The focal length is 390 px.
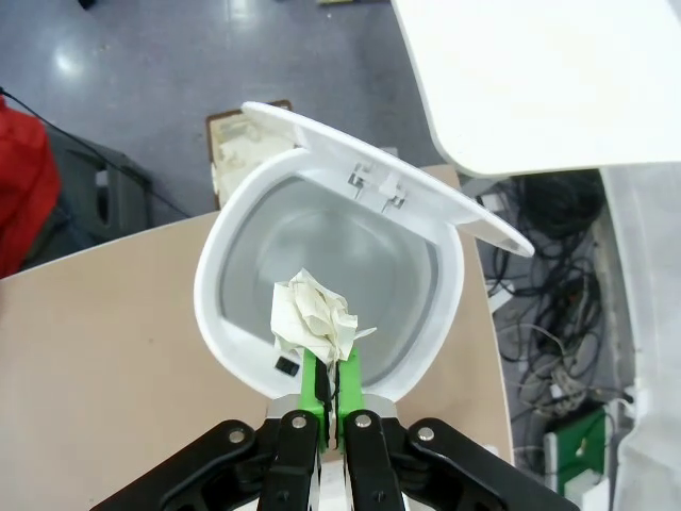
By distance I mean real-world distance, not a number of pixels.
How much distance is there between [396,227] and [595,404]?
1464mm

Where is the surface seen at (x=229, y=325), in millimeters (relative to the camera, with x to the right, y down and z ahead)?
(-59, 32, 197)

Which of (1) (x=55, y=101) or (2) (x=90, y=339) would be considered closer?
(2) (x=90, y=339)

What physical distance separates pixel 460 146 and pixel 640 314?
4.293 feet

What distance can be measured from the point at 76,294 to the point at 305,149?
0.28m

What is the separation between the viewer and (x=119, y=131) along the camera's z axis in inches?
46.26

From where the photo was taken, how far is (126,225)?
96.2cm

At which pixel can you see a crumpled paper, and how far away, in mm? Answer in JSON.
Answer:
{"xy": [311, 315], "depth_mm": 133}

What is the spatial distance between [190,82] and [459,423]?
1.36 meters

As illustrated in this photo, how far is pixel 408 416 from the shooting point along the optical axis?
325mm

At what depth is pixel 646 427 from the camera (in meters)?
1.08

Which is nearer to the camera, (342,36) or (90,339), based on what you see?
(90,339)

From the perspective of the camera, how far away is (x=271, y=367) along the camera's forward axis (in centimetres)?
19.3

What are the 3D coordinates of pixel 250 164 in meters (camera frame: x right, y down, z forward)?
(-0.261, -0.288, 1.071)

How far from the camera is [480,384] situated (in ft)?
1.08

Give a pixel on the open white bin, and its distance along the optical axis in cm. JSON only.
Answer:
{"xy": [218, 309], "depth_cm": 19.7}

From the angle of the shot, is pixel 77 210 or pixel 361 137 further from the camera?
pixel 361 137

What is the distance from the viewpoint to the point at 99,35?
1.19m

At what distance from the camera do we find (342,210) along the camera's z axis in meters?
0.22
